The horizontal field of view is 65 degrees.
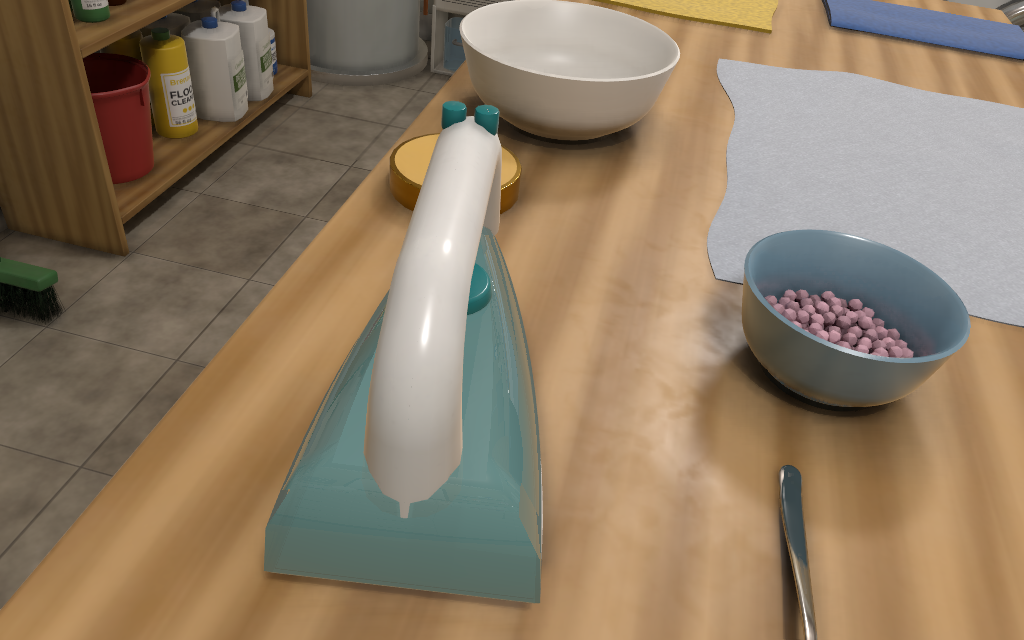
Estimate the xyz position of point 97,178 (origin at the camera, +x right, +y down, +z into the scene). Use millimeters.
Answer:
(-930, -317, 1791)

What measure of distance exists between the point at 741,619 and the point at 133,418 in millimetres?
1440

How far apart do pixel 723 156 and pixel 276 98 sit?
206.6cm

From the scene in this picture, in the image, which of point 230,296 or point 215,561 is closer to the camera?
point 215,561

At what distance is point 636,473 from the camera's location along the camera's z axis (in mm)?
408

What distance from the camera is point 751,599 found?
0.357 metres

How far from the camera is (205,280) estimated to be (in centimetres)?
187.9

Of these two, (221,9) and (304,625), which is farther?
(221,9)

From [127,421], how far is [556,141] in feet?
3.887

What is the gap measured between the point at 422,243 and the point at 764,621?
22.2 cm

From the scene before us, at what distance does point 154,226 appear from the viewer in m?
2.031

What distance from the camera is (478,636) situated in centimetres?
33.1

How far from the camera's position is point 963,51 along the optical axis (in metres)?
1.005

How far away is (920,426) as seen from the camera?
1.497 ft

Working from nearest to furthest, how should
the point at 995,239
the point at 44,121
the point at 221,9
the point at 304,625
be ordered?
the point at 304,625
the point at 995,239
the point at 44,121
the point at 221,9

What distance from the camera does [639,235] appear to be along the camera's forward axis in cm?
58.8

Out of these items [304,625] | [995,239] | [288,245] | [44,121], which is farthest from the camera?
[288,245]

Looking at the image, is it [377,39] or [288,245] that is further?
[377,39]

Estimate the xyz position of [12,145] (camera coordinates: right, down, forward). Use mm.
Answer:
(-1122, -392, 1795)

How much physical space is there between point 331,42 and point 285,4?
0.815 feet

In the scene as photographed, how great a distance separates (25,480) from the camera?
1395mm

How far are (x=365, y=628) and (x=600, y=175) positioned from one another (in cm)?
42.9

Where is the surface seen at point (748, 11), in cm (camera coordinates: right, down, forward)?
(30.6, -39.8, 103.2)
